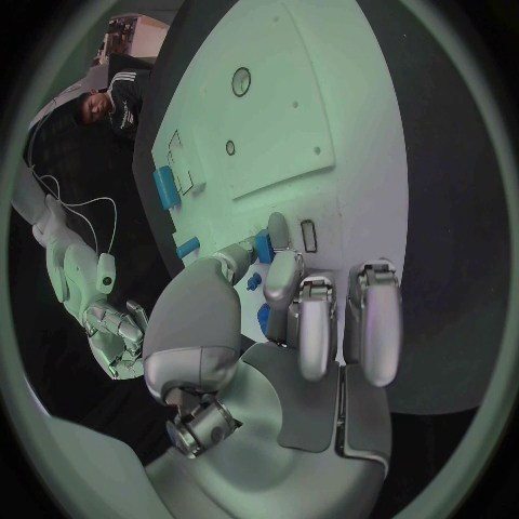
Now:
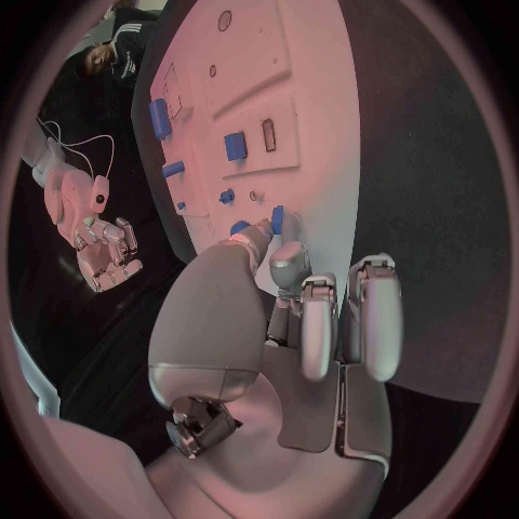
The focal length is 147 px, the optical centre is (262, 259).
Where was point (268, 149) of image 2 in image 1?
[308, 250]
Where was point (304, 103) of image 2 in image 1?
[350, 203]
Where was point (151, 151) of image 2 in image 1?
[158, 213]
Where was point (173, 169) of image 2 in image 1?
[188, 247]
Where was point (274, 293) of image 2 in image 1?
hidden
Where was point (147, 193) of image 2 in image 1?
[153, 244]
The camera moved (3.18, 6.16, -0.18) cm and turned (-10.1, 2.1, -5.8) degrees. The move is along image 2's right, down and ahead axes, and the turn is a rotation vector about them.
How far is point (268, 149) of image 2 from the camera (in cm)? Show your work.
Same point in image 1: (308, 250)
Lens distortion: too large to triangulate
Depth by eye ≈ 12.8 cm
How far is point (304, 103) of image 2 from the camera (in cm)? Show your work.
Same point in image 1: (350, 203)
Lens distortion: too large to triangulate
Depth by eye ≈ 9.4 cm
